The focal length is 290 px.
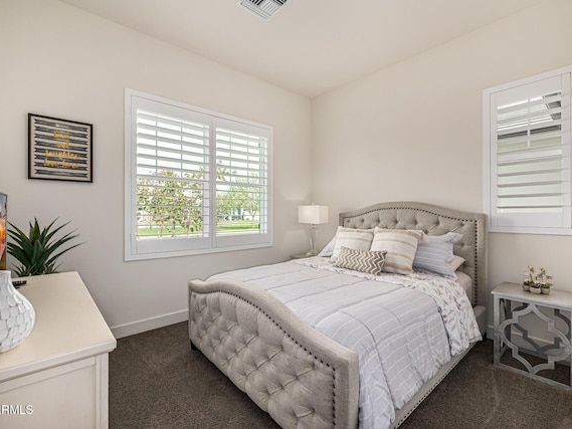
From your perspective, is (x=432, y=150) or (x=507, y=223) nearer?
(x=507, y=223)

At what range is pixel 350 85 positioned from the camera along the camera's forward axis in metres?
3.87

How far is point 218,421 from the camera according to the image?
164 centimetres

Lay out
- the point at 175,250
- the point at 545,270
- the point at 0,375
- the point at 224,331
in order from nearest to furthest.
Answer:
the point at 0,375
the point at 224,331
the point at 545,270
the point at 175,250

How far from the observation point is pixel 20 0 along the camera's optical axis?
2.24 m

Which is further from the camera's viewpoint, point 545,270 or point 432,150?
point 432,150

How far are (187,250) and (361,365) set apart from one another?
2.35 metres

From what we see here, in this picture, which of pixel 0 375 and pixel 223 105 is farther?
pixel 223 105

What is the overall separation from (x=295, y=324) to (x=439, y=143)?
260 cm

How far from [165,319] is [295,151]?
2.73m

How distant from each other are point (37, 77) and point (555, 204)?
4.30m

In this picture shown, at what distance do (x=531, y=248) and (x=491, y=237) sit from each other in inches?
11.7

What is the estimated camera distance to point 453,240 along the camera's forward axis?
8.79 ft

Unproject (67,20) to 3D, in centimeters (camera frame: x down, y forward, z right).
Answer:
(-165, 244, -185)

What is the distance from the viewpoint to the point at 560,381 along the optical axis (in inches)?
80.3

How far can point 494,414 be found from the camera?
1725 mm

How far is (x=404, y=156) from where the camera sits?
10.9 feet

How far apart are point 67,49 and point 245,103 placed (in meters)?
1.80

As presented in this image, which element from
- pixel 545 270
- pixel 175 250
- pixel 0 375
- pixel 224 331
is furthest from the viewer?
pixel 175 250

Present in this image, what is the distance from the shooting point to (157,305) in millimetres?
2974

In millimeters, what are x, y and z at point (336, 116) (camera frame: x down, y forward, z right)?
(-1382, 4062, 701)

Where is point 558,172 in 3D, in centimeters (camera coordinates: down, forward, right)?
(-34, 236, 220)

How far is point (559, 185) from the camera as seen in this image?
7.74 ft
